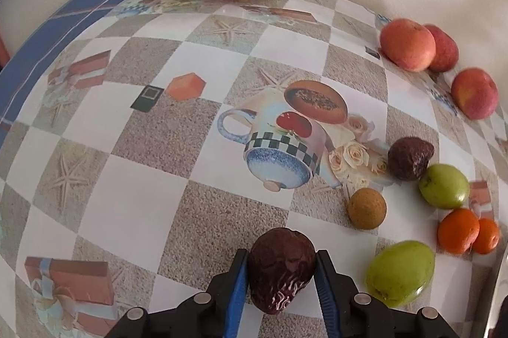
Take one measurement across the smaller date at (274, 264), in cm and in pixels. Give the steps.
Actual span ≈ 3.3 cm
Opposite edges: (252, 245), (301, 289)
Apparent span = √((301 − 252)² + (289 − 245)²) = 66 px
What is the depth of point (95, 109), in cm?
13.3
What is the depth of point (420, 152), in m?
0.145
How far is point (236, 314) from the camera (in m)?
0.081
